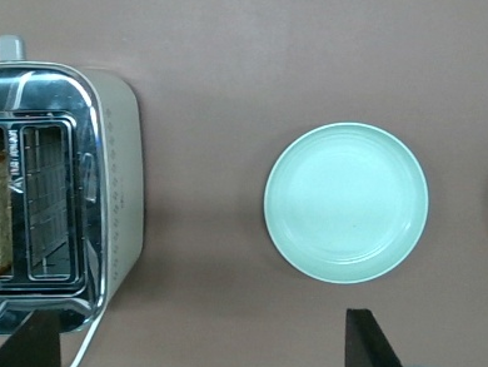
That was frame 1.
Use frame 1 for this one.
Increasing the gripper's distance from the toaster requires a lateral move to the right.
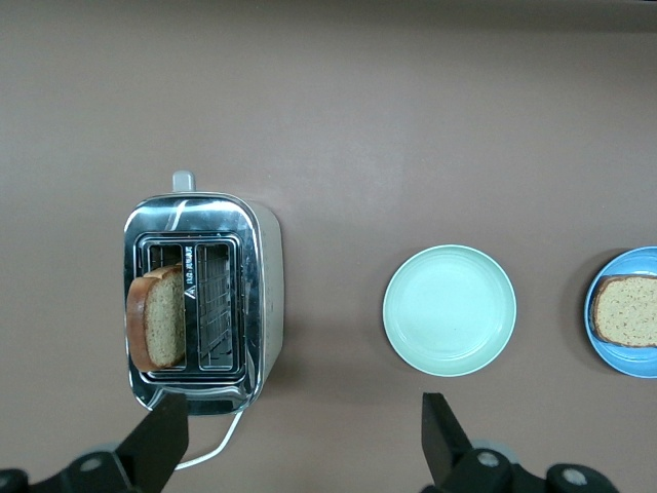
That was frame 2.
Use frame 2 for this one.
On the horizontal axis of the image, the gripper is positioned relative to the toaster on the right.
